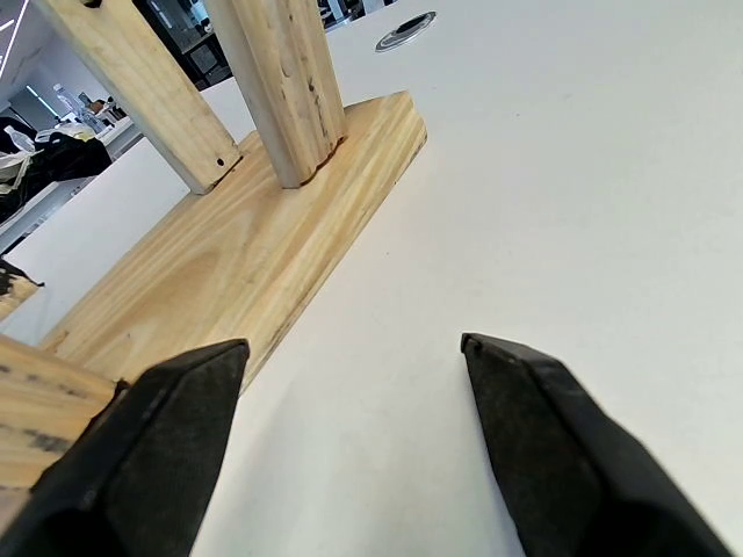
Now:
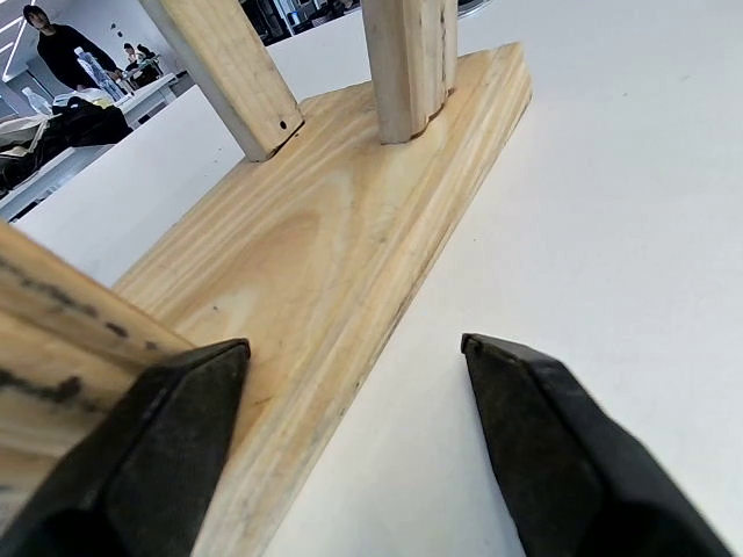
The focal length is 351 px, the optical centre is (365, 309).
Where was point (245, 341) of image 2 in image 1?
on the gripper
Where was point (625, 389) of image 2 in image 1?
hidden
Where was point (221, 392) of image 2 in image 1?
on the gripper
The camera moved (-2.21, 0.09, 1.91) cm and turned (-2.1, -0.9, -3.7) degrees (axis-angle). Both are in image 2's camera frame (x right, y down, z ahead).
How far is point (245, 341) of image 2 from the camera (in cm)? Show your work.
Match in image 1: it moves with the camera, so can't triangulate
Depth by eye ≈ 9.6 cm
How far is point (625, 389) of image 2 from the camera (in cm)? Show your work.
Match in image 1: hidden, so can't triangulate
Depth by eye ≈ 8.4 cm
